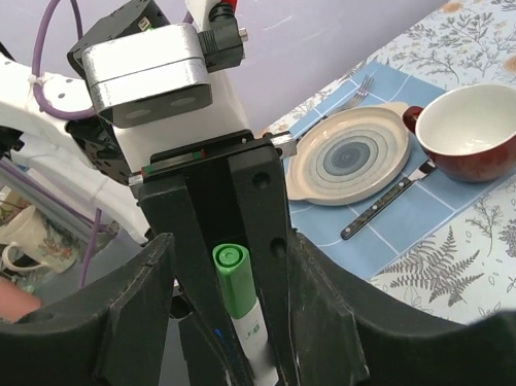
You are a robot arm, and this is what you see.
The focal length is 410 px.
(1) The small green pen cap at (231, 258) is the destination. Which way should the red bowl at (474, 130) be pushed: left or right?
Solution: left
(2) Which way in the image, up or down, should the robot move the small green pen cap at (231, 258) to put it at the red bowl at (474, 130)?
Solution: up
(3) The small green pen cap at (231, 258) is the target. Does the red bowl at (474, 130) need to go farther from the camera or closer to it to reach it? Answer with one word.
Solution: closer
